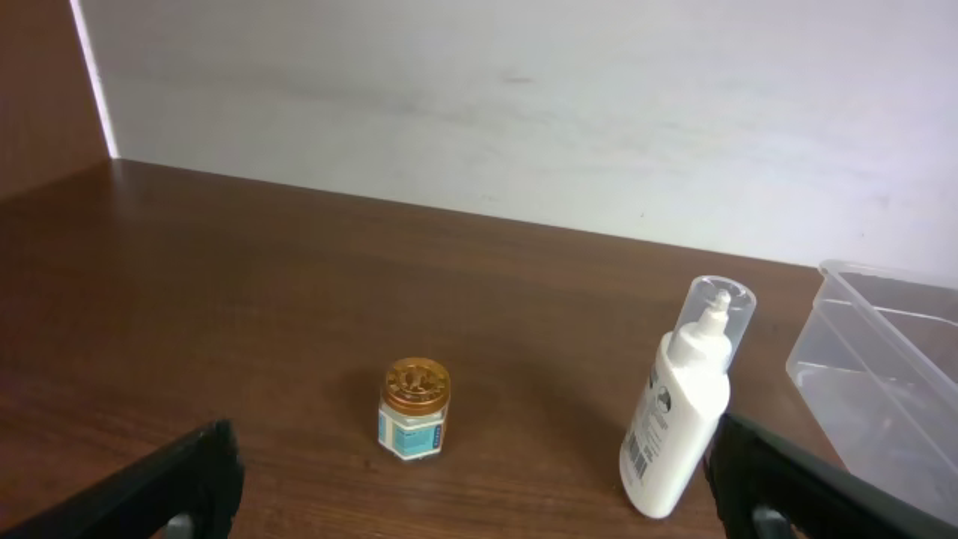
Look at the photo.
(1) If the arm is centered on the white bottle near (x=681, y=397) and needs to be centered on the small gold-lidded jar near (x=415, y=410), does it move right or left in the camera view?
A) left B) right
Solution: A
(2) Once the image is turned upside down by a half-turn rotation, is the small gold-lidded jar near (x=415, y=410) on the left or right of the white bottle near (x=681, y=397)?
A) left B) right
Solution: B
